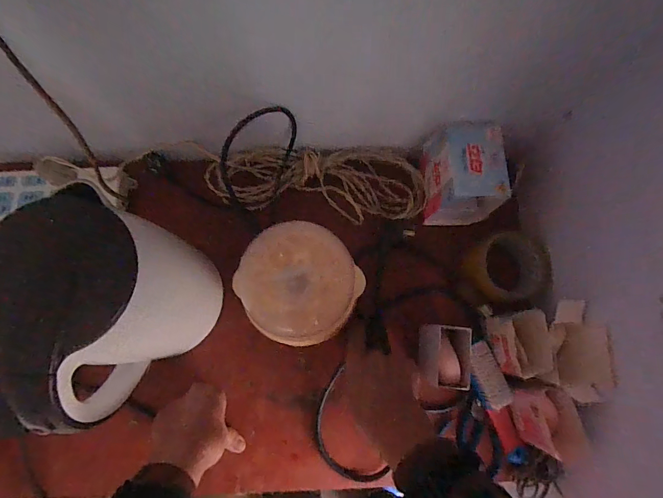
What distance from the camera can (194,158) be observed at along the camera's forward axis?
544 millimetres

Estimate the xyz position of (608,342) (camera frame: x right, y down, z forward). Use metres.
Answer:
(0.293, 0.099, 0.389)

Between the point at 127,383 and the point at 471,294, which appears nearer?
the point at 127,383

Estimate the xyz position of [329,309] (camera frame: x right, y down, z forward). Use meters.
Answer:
(-0.003, 0.071, 0.432)

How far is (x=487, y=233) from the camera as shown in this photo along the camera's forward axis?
1.569ft

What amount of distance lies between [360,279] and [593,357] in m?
0.269

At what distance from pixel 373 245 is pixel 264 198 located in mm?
169

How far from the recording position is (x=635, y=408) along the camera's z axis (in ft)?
1.186

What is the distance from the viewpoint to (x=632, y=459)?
364mm

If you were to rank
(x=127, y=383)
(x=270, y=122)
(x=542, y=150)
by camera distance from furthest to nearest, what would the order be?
(x=270, y=122)
(x=542, y=150)
(x=127, y=383)

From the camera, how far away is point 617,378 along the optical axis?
0.379 m

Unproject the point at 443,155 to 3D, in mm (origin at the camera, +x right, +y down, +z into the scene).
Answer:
(139, -117, 458)

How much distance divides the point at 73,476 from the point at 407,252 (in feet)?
1.721

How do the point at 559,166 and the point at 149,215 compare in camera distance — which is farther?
the point at 149,215

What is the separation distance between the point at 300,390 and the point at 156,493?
0.210 metres

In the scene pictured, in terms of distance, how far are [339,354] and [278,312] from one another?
4.75 inches

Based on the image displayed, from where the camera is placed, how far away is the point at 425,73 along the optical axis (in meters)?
0.494

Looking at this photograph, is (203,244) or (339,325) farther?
(203,244)

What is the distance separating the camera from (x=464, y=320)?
1.584ft

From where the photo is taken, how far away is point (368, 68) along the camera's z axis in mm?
511

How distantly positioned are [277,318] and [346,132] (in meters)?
0.292

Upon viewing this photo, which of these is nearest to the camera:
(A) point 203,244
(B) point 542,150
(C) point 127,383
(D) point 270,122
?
(C) point 127,383

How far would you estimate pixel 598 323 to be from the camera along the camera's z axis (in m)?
0.400
